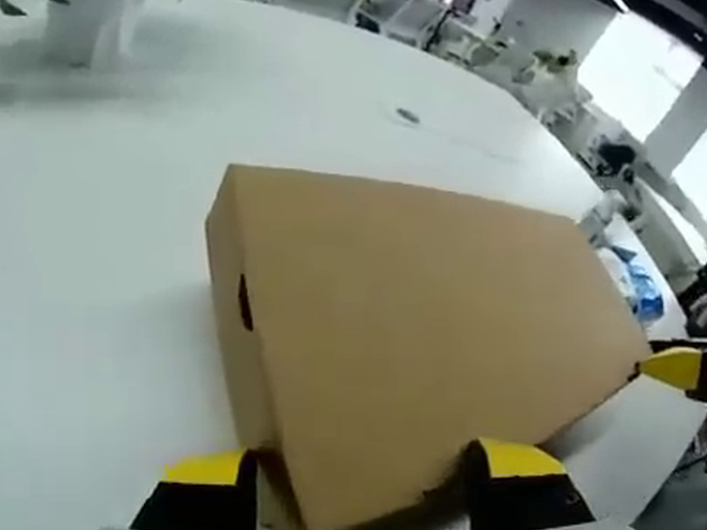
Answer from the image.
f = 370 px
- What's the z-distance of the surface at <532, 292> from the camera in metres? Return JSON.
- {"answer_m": 0.187}
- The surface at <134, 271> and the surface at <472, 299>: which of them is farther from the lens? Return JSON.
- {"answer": "surface at <134, 271>"}
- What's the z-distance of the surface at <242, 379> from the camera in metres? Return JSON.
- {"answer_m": 0.125}
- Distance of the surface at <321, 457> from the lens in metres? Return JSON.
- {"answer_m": 0.098}
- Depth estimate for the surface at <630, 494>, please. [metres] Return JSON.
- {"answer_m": 0.235}
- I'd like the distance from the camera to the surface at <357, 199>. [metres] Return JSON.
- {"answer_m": 0.171}
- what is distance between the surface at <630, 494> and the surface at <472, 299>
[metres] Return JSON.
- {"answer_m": 0.308}
